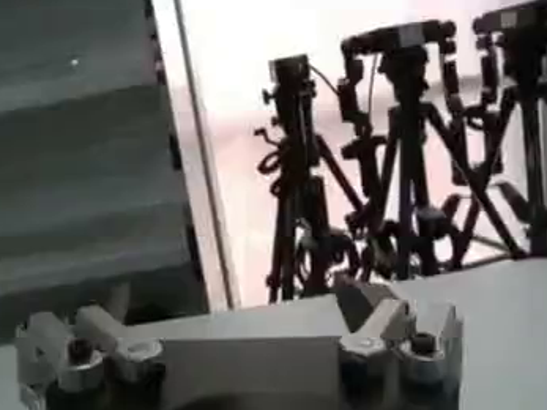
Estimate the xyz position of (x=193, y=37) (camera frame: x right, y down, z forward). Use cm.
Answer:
(-23.6, -48.6, 148.2)

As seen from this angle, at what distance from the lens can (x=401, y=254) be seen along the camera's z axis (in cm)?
119.5

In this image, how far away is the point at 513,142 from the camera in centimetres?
141.1

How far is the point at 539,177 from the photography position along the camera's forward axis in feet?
3.909

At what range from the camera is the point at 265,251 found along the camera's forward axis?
1.562 meters

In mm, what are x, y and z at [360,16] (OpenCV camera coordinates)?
(252, -557, 1552)

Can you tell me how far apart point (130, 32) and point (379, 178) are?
2.427 feet

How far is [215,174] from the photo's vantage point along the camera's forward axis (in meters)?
1.473

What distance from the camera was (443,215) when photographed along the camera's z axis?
49.58 inches

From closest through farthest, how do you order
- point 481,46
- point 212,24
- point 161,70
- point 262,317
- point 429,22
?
point 262,317 < point 161,70 < point 429,22 < point 481,46 < point 212,24

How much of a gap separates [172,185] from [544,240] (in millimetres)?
892

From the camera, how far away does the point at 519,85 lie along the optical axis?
121.4 centimetres

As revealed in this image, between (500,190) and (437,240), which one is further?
(500,190)

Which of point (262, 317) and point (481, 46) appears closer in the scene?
point (262, 317)

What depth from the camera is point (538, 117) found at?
1199 mm

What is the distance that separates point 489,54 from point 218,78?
718 millimetres

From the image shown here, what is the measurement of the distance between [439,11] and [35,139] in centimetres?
121.7

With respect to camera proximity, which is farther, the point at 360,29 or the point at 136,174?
the point at 360,29

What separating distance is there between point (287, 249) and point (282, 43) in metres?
0.684

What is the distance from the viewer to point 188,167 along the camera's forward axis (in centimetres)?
93.1

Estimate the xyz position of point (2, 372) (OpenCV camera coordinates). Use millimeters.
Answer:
(-272, 168, 503)

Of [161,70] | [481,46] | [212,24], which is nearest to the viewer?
[161,70]

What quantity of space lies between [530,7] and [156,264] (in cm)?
93.8
